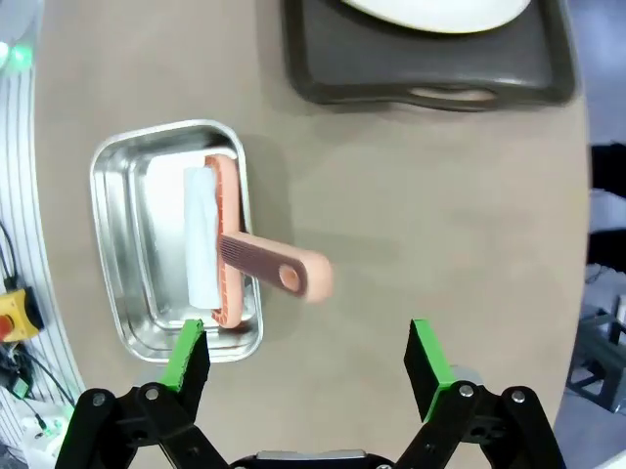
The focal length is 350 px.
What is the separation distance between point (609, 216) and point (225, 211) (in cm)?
158.5

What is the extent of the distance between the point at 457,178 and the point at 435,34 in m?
0.137

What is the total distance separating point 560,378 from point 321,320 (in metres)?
0.320

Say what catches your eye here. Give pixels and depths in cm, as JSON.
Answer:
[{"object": "roller", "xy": [280, 269], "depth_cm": 20.4}]

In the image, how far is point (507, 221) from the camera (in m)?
0.310

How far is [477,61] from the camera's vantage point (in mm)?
280

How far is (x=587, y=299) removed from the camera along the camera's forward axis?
1.134m

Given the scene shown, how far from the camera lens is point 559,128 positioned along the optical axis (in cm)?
29.4

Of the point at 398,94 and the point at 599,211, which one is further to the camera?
the point at 599,211

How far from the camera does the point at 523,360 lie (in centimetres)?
33.7

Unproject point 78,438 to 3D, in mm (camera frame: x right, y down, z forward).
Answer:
(-62, 53, 69)

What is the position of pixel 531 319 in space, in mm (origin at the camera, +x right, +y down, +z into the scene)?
(236, 85, 328)

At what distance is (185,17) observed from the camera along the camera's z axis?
10.65 inches

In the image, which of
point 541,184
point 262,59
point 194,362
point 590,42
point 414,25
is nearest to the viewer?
point 194,362

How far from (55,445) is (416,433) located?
0.601 metres

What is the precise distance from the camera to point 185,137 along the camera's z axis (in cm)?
26.4

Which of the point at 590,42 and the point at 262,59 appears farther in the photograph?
the point at 590,42

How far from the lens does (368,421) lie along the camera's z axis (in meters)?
0.343
